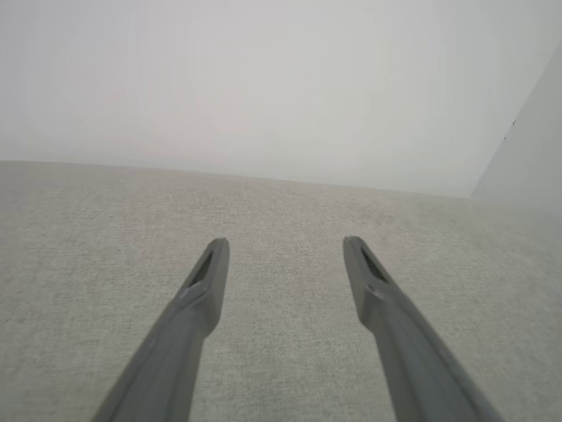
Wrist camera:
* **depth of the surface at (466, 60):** 0.54 metres
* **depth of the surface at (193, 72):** 0.47 metres
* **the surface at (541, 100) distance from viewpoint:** 0.63 metres
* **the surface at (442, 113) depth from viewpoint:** 0.60 metres
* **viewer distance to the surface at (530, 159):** 0.71 metres
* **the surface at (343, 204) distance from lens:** 0.38 metres
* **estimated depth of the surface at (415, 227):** 0.35 metres
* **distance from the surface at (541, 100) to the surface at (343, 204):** 0.62 metres
